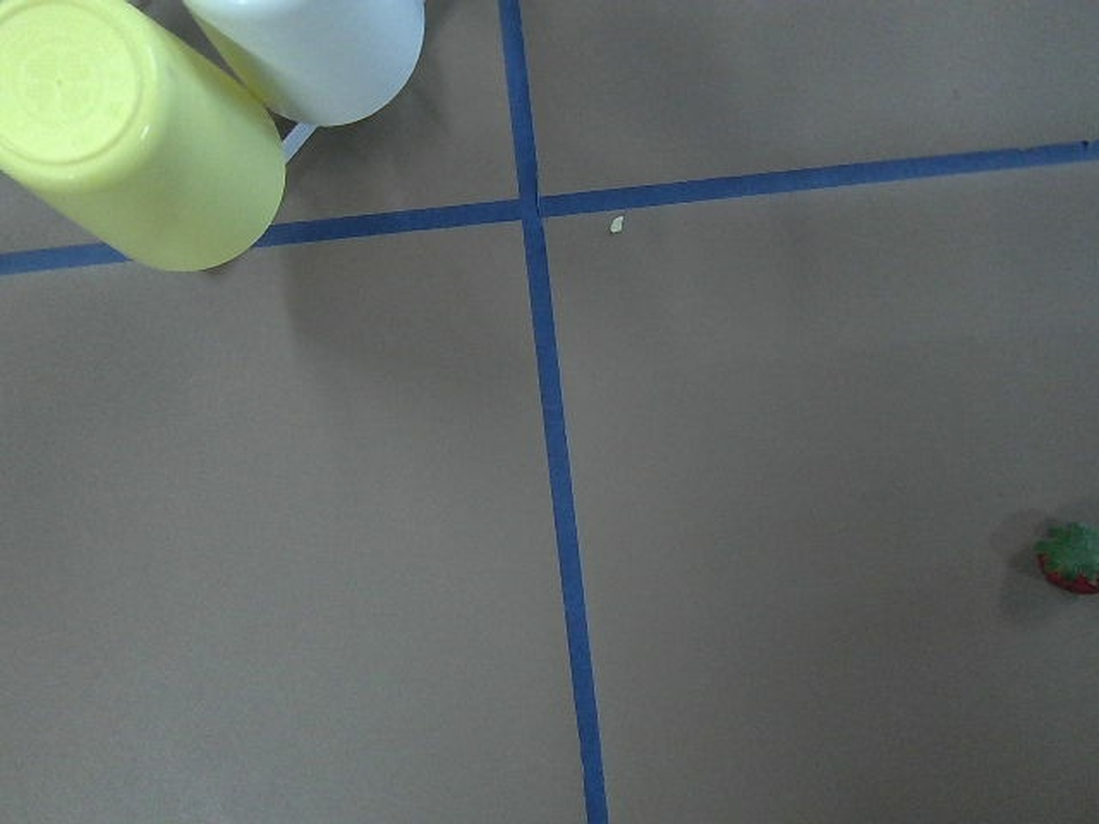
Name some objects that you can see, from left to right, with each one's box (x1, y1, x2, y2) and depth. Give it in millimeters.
1. yellow cup: [0, 0, 285, 271]; 208 mm
2. white cup: [184, 0, 424, 125]; 249 mm

